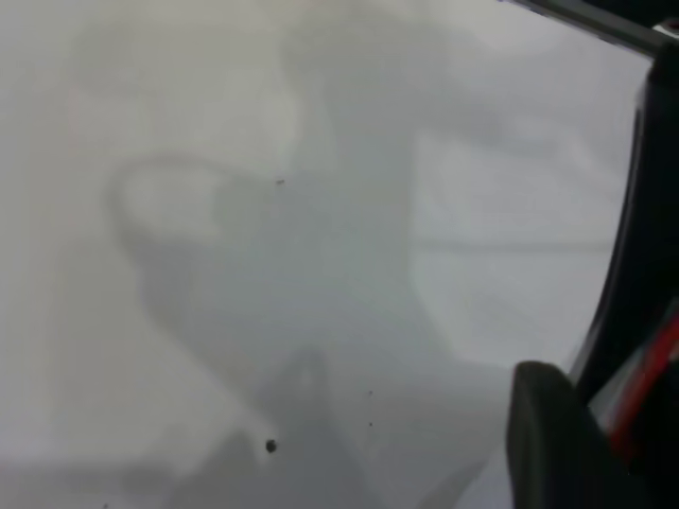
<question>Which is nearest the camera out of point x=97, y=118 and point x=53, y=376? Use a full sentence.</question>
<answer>From the camera's viewpoint, the closer of point x=97, y=118 and point x=53, y=376 is point x=53, y=376.</answer>
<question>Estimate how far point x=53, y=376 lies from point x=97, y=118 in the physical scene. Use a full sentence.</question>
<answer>The actual distance between point x=97, y=118 and point x=53, y=376 is close to 10.2 centimeters.</answer>
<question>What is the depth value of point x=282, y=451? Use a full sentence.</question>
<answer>The camera is separated from point x=282, y=451 by 23.9 centimeters.</answer>
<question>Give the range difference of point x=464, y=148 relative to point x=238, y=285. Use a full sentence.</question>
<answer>The front-to-back separation from point x=238, y=285 back to point x=464, y=148 is 7.4 centimeters.</answer>
